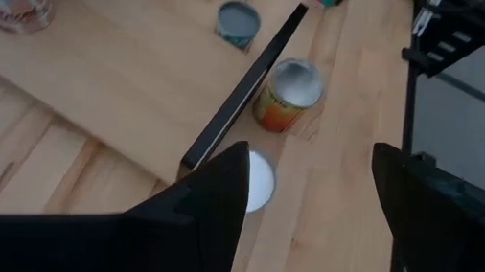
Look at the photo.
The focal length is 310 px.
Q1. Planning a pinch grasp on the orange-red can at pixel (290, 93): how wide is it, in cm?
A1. 5.6 cm

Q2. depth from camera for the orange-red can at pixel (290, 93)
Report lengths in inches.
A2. 14.9 in

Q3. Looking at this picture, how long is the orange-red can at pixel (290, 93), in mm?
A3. 110 mm

